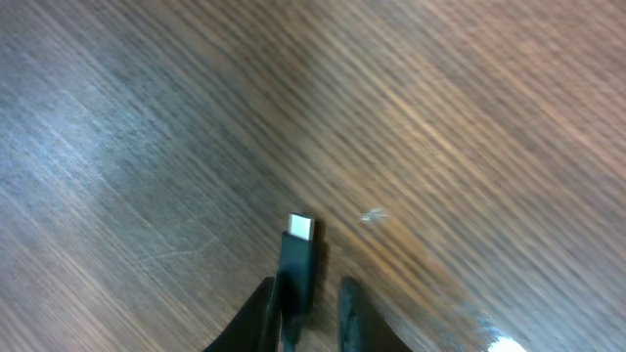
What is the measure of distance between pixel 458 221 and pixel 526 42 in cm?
5.1

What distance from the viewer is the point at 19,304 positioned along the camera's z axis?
0.127 m

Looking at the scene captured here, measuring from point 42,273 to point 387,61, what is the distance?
0.489 feet

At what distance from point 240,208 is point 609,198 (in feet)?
0.341

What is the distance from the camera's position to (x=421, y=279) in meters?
0.095

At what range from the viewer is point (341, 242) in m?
0.098

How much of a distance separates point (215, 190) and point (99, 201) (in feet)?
0.152

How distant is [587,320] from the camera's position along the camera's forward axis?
0.285 feet

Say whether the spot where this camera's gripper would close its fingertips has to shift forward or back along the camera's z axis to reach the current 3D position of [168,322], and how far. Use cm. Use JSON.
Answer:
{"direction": "forward", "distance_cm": 1.9}

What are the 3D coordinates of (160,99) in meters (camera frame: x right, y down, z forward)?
(-0.049, -0.025, 0.105)

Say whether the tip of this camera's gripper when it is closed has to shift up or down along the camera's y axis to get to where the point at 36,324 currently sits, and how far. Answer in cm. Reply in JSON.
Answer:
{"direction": "down", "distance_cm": 2.5}

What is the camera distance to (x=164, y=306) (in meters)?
0.113

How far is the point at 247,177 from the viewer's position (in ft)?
0.333

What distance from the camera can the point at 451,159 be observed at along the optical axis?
0.089m

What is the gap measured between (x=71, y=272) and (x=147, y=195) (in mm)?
47

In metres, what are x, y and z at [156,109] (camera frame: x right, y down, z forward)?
(-0.051, -0.022, 0.105)

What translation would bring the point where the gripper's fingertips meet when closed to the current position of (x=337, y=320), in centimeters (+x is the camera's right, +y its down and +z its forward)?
(0.9, 1.1, 0.5)

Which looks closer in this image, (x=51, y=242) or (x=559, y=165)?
(x=559, y=165)

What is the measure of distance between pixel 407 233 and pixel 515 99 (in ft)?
0.154

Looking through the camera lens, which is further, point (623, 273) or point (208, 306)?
point (208, 306)

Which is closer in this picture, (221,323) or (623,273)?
(623,273)

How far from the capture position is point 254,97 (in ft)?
0.322

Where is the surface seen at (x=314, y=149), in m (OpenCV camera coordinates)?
(0.001, -0.008, 0.097)

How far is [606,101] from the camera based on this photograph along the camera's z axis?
81 mm

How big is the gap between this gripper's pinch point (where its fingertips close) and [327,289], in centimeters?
0.8
